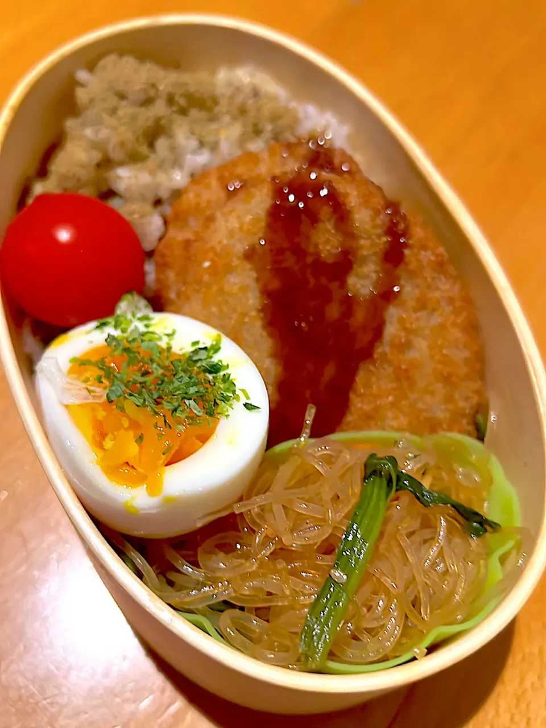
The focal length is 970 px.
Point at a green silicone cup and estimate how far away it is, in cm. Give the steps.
Pixel: (500, 542)
Opposite edges: (220, 641), (506, 478)
Span in the image = √((506 − 220)² + (641 − 478)²) = 329 px
True span ≈ 6.6 cm
Depth = focal length × true span / span in the image = 970 × 6.6 / 329 = 19.5 cm
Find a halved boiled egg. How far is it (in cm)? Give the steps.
Pixel: (152, 421)
Opposite edges: (54, 342), (242, 493)
Span in the image = √((242 − 54)² + (493 − 342)²) = 241 px
True span ≈ 4.4 cm
Depth = focal length × true span / span in the image = 970 × 4.4 / 241 = 17.7 cm
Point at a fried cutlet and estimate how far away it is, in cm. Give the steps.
Pixel: (414, 320)
Opposite edges: (181, 195), (484, 396)
Span in the image = √((484 − 181)² + (396 − 195)²) = 364 px
True span ≈ 7.9 cm
Depth = focal length × true span / span in the image = 970 × 7.9 / 364 = 21.1 cm
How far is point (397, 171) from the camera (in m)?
0.228
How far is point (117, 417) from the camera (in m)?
0.178
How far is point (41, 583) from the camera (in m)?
0.199
